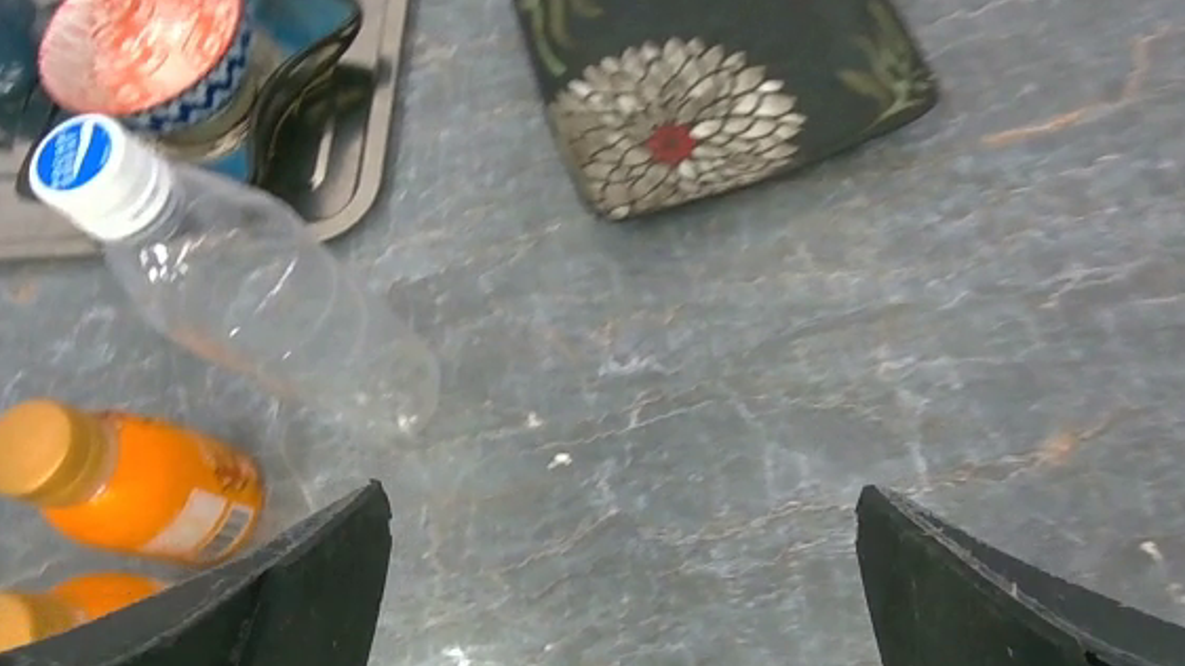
- Which should you avoid if you want the larger object, the cap @ x=95, y=171 or the bottle @ x=211, y=256? Answer in JSON.
- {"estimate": "the cap"}
- Which would need the smaller protective sleeve, the cap @ x=95, y=171 or the bottle @ x=211, y=256? Answer in JSON.
- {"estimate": "the cap"}
